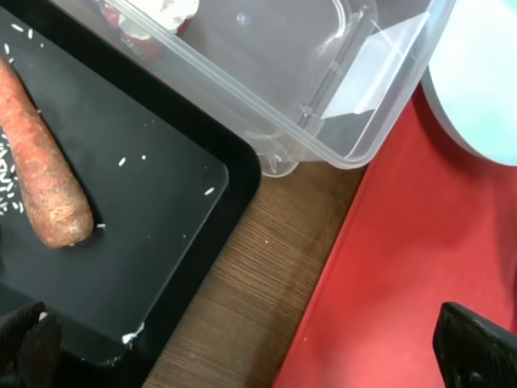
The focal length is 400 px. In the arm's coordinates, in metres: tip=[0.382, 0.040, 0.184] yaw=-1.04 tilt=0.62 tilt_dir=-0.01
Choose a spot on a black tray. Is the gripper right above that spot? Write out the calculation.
Black tray: pixel (119, 281)
Spot straight below the gripper: (148, 247)
Error right in the picture ≈ -0.019 m
Error up in the picture ≈ -0.024 m
Picture right, in the arm's axes = (cos(yaw), sin(yaw)) = (cos(-1.04), sin(-1.04)) = (0.506, -0.862)
Picture up, in the arm's axes = (-sin(yaw), cos(yaw)) = (0.862, 0.506)
Move = error right × picture right + error up × picture up = -0.019 × (0.506, -0.862) + (-0.024) × (0.862, 0.506) = (-0.030, 0.004) m
New position = tip + move = (0.382, 0.040) + (-0.030, 0.004) = (0.352, 0.044) m
Distance to move = √((-0.030)² + 0.004²) = 0.030 m
Lined up (within 0.02 m)? 0.030 ≥ 0.02, so no
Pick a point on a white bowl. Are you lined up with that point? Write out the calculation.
White bowl: pixel (495, 77)
Spot straight below the gripper: (148, 247)
Error right in the picture ≈ 0.329 m
Error up in the picture ≈ 0.158 m
Picture right, in the arm's axes = (cos(yaw), sin(yaw)) = (cos(-1.04), sin(-1.04)) = (0.506, -0.862)
Picture up, in the arm's axes = (-sin(yaw), cos(yaw)) = (0.862, 0.506)
Move = error right × picture right + error up × picture up = 0.329 × (0.506, -0.862) + 0.158 × (0.862, 0.506) = (0.303, -0.204) m
New position = tip + move = (0.382, 0.040) + (0.303, -0.204) = (0.685, -0.164) m
Distance to move = √(0.303² + (-0.204)²) = 0.365 m
Lined up (within 0.02 m)? 0.365 ≥ 0.02, so no
